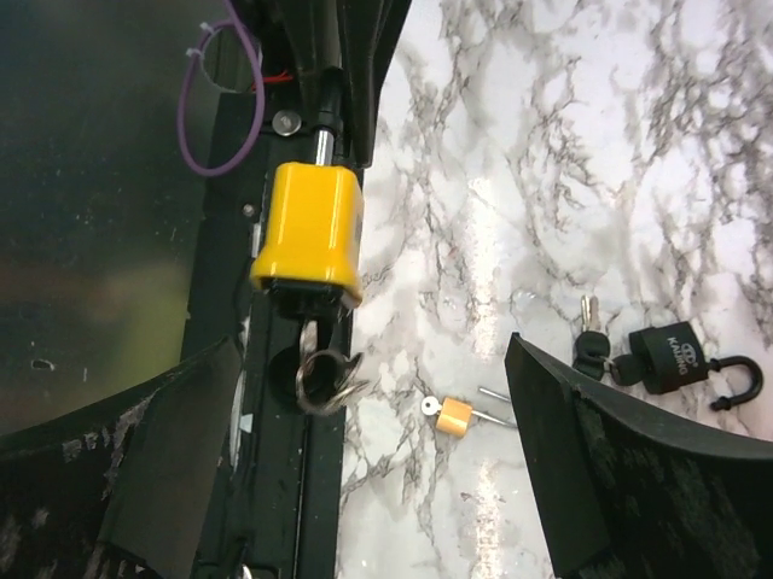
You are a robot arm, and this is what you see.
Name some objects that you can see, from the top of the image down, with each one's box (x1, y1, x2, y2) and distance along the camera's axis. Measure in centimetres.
silver key: [581, 296, 601, 332], 43.7 cm
black padlock: [629, 322, 710, 394], 39.7 cm
small brass padlock: [422, 387, 517, 438], 40.9 cm

